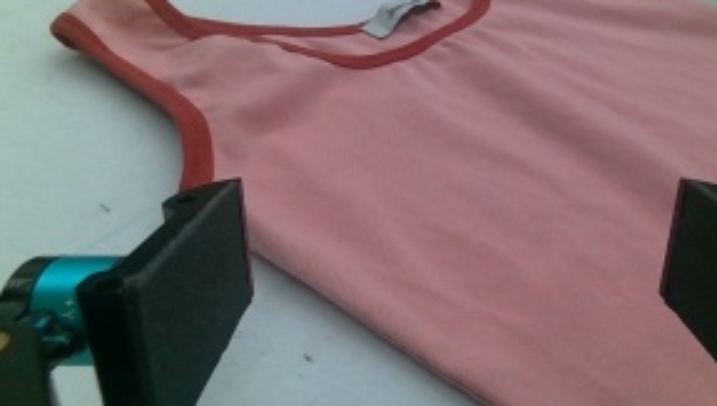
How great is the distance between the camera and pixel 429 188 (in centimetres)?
19.1

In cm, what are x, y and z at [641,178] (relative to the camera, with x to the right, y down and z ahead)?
(10.8, -0.9, 19.6)

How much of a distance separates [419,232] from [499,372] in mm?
53

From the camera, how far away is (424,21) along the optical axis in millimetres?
296

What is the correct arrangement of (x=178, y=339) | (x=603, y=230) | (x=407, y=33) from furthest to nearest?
(x=407, y=33) > (x=603, y=230) > (x=178, y=339)

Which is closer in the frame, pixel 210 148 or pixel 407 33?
pixel 210 148

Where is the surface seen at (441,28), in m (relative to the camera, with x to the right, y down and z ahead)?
(0.044, -0.092, 0.282)

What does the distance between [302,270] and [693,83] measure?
0.709 ft

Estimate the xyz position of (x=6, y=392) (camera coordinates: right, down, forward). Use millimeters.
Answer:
(-35, 19, 57)

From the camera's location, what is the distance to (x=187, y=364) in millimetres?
80

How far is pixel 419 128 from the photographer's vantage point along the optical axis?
0.22 metres

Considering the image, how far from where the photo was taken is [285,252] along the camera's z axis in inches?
6.60

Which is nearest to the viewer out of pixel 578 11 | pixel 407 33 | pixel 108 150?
pixel 108 150

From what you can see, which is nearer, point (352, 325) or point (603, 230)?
point (352, 325)

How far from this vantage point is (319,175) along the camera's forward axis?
0.642ft

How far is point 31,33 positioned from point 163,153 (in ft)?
0.42

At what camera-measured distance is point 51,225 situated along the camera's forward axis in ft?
0.58

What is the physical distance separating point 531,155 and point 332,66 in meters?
0.10

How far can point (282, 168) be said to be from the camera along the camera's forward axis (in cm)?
19.9

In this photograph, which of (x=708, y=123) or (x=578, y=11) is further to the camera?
(x=578, y=11)

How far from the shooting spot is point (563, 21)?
30.4 cm

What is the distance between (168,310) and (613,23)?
12.34 inches
